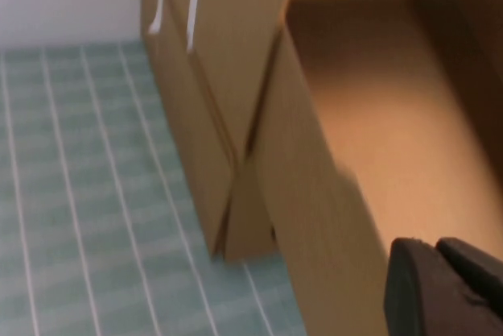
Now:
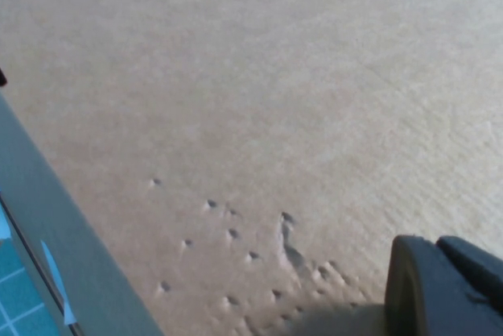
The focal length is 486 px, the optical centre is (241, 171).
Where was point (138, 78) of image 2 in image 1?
out of view
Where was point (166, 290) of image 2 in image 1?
out of view
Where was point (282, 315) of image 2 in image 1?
out of view
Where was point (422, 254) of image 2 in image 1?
on the gripper
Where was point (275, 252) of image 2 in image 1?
out of view
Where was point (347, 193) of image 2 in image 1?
out of view
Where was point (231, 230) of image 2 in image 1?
out of view
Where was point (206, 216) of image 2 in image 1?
out of view
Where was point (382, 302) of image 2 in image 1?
moved
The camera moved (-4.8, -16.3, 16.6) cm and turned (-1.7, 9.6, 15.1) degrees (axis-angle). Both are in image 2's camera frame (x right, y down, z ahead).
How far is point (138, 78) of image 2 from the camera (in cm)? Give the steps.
Same point in image 1: out of view, so can't triangulate
Depth ≈ 16.0 cm
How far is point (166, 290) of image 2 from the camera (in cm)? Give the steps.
Same point in image 1: out of view, so can't triangulate
Depth ≈ 11.9 cm
